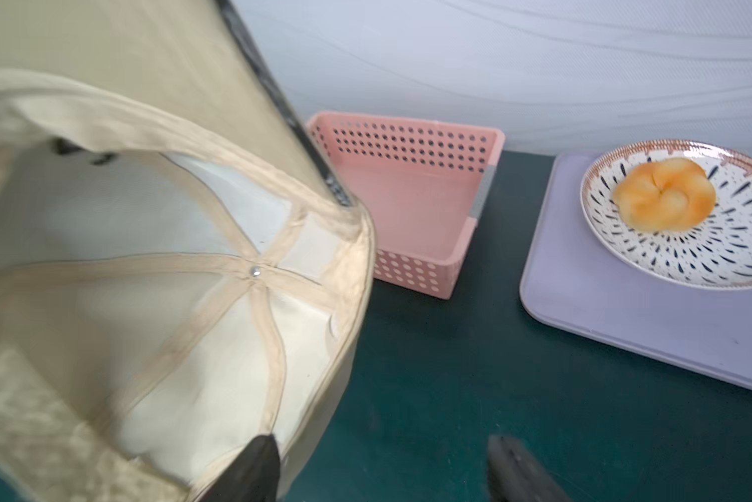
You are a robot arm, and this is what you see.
Q: What about the golden bun at (661,202), within 23 cm of the jaw tips? Return a boolean.
A: False
Q: What about the lilac tray at (664,334), within 30 cm of the jaw tips? Return a boolean.
A: False
